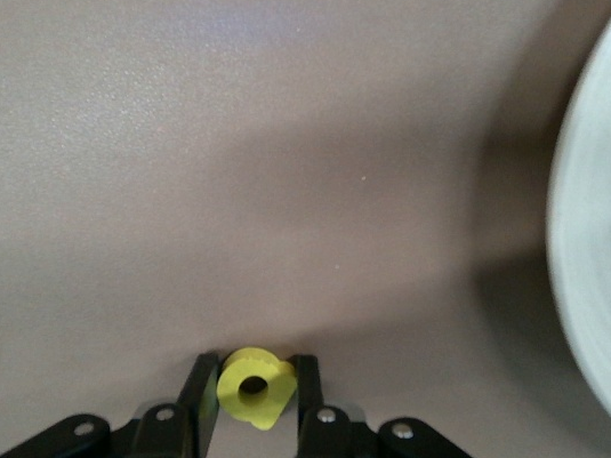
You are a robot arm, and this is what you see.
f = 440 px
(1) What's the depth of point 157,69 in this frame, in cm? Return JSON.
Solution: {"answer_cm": 13.6}
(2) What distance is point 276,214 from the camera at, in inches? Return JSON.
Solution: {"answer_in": 5.7}
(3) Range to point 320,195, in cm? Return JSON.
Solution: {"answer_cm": 14.4}
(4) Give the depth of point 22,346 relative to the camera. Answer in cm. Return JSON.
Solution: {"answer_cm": 15.9}
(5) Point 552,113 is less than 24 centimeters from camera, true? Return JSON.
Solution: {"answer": true}
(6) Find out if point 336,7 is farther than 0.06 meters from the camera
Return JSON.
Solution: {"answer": true}
